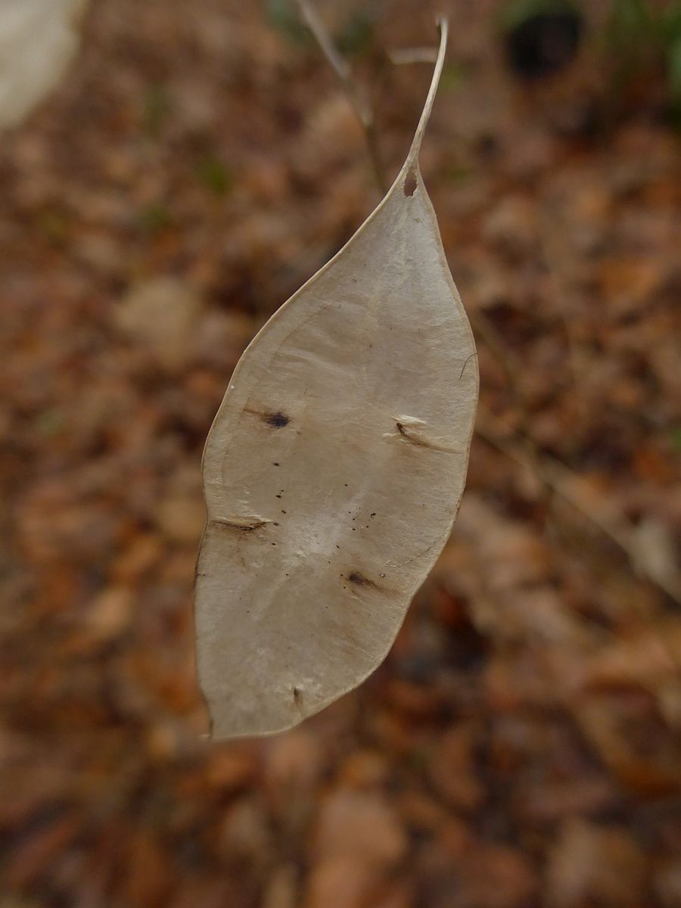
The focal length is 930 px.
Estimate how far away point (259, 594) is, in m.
0.094
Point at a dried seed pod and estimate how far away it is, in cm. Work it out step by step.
Location: (332, 471)
Endpoints: (256, 732), (441, 29)
Size in pixels = √((441 − 256)² + (732 − 29)²) = 727 px
Physical size ≈ 7.2 cm
Distance = focal length × physical size / size in pixels = 930 × 7.2 / 727 = 9.2 cm
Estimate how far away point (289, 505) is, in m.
0.093
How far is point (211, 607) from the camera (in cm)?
9.4
